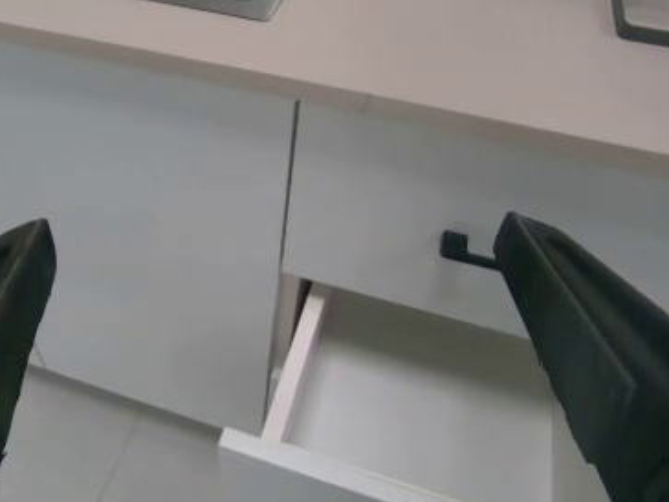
1. Which sits closer to the camera, the open white drawer at x=429, y=431 or pixel x=288, y=420, in this frame?
Pixel x=288, y=420
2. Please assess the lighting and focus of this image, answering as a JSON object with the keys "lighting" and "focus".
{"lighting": "soft and somewhat dim", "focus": "slightly soft"}
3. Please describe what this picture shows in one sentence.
The picture shows a tilted view of pale cabinets beneath a light-coloured countertop, with an empty lower drawer pulled open and two dark gripper fingers at the sides of the frame.
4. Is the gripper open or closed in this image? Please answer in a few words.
The gripper is open.
